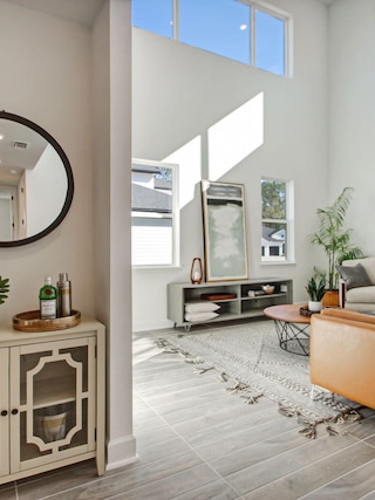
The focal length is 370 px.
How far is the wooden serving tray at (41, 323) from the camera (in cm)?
182.0
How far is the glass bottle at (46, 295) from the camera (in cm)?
186.6
